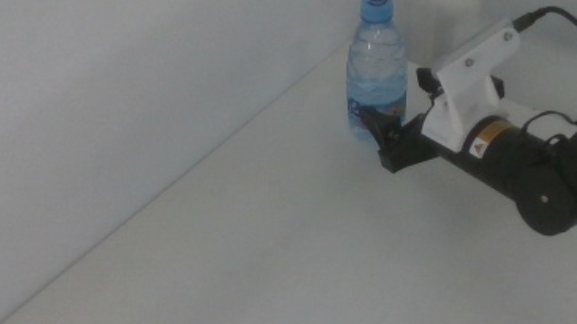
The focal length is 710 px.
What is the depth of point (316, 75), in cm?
91.0
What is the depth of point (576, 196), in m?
0.554
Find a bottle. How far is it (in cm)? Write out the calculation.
Location: (375, 65)
Endpoints: (346, 67), (407, 67)
Size in the image = 407 − 346 = 61 px
True size ≈ 6.3 cm
Depth = focal length × true size / size in the image = 710 × 6.3 / 61 = 73.3 cm
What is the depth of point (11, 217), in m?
0.653
